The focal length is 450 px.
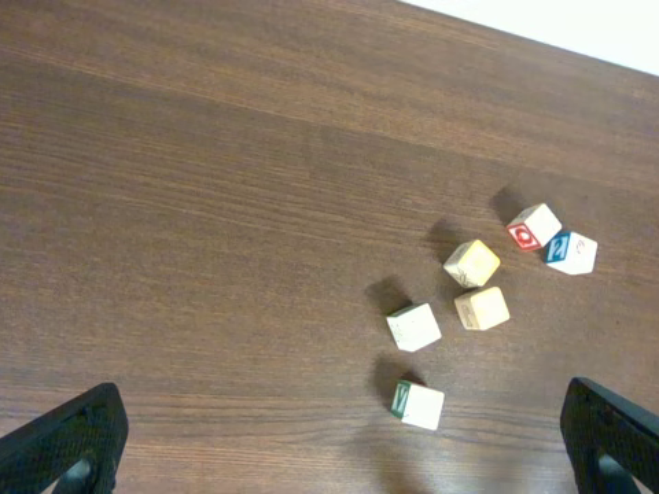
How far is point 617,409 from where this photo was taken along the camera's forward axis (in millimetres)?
78

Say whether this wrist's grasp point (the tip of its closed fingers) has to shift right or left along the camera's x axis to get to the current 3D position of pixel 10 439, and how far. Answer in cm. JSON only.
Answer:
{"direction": "left", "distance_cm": 5.3}

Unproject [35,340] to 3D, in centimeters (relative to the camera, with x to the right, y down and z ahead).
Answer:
(-21.5, 6.9, 33.2)

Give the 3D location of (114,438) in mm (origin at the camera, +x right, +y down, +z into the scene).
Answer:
(-44, 40, 93)

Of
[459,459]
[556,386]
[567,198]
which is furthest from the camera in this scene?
[567,198]

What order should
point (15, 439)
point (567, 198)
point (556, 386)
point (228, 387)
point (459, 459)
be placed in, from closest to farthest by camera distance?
point (15, 439) → point (228, 387) → point (459, 459) → point (556, 386) → point (567, 198)

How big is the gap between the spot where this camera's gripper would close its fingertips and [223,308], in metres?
0.282

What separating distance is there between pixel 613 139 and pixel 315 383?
409mm

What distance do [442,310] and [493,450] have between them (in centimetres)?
13.2

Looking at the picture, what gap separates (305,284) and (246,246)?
0.193 ft

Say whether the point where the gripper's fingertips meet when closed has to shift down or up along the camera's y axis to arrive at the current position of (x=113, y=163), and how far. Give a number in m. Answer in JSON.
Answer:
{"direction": "up", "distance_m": 0.101}

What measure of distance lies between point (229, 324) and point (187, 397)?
63mm

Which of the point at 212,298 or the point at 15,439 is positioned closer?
the point at 15,439

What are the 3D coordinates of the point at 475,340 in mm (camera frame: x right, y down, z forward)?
(134, 86, 402)

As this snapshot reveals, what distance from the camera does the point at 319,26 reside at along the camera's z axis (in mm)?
420

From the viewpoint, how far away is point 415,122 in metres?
0.425

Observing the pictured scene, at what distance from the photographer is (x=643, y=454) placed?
0.069 metres

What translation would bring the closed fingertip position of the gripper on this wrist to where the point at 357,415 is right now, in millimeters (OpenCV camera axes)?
(21, 106, 275)

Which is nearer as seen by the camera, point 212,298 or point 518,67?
point 212,298

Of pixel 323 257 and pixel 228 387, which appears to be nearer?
pixel 228 387

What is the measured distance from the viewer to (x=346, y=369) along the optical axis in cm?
37.4

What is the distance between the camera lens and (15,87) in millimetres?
358

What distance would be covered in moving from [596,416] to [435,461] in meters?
0.335

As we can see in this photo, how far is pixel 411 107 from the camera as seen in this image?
0.426 metres

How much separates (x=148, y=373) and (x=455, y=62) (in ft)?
1.314

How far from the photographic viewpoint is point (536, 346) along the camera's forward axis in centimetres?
41.4

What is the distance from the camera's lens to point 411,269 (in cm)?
40.0
